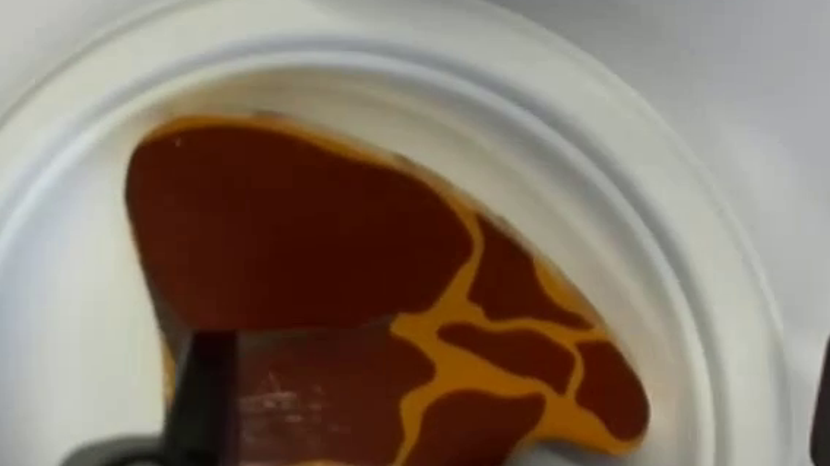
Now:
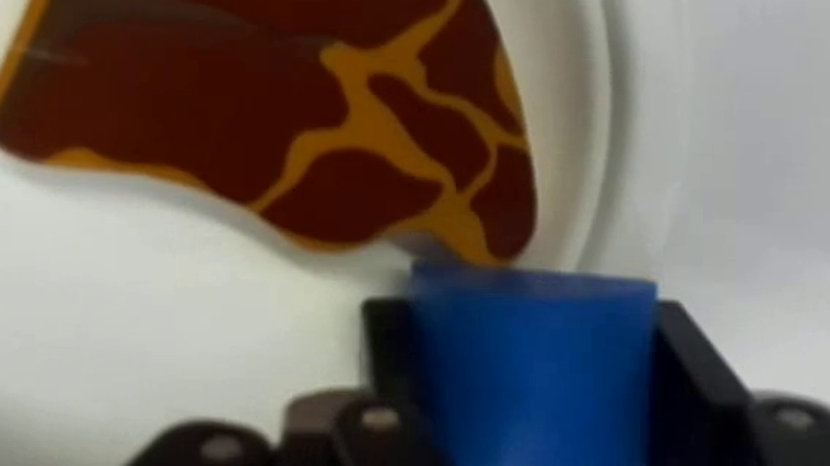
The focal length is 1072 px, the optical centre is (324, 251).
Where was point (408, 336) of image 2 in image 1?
moved
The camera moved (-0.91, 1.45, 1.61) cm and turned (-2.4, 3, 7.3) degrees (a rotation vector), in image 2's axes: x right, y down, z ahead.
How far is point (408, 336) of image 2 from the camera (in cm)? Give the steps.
In image 1: it moved, so can't triangulate
Depth ≈ 14.9 cm
